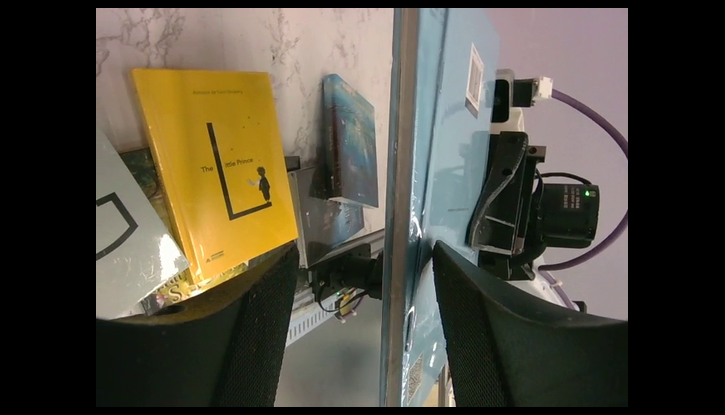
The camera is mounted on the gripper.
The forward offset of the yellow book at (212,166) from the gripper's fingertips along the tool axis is 17.7 cm.
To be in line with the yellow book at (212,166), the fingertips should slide 16.4 cm left.
